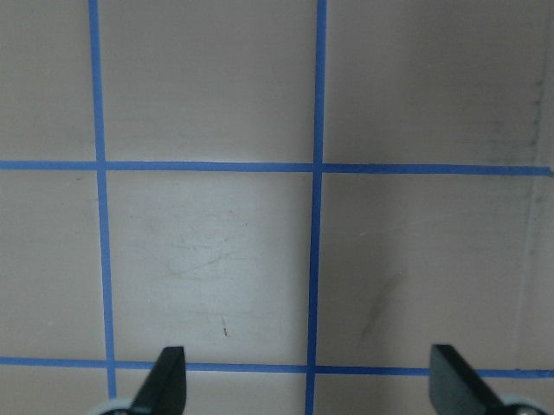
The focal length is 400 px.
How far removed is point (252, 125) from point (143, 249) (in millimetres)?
190

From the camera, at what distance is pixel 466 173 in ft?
1.44

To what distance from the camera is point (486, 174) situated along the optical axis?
43.9 centimetres

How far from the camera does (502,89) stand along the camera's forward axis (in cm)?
42.5

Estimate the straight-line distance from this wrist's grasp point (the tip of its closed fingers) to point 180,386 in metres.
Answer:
0.05

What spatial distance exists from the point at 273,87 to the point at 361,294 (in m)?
0.25

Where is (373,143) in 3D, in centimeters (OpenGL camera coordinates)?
(10.1, 6.9, -43.8)

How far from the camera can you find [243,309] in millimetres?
471

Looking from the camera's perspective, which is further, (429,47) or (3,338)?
(3,338)

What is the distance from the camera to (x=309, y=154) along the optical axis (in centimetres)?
44.1

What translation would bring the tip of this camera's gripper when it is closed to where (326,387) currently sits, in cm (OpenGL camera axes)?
(4.4, -16.0, -32.3)

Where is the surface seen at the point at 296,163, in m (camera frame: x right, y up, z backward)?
(0.017, 0.048, -0.443)

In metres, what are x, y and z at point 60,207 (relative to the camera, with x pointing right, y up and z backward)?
(-0.253, -0.001, -0.458)

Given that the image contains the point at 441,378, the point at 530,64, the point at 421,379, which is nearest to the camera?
the point at 441,378

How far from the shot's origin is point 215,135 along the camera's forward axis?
0.44 meters

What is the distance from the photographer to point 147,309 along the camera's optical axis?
1.555 ft

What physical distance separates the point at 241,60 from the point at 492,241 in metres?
0.34

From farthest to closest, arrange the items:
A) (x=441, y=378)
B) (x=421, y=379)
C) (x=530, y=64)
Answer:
1. (x=421, y=379)
2. (x=530, y=64)
3. (x=441, y=378)

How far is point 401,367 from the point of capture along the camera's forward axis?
477 millimetres

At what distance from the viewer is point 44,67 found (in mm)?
435

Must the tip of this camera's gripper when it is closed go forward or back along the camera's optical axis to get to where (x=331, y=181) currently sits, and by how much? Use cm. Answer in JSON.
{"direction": "forward", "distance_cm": 28.5}

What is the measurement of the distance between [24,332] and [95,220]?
169mm

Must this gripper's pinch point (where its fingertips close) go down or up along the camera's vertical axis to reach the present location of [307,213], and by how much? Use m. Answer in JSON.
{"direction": "up", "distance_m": 0.052}

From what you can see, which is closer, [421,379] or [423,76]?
[423,76]

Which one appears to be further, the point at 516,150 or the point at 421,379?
the point at 421,379

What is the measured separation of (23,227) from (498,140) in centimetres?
54.3

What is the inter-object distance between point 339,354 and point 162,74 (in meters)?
0.38
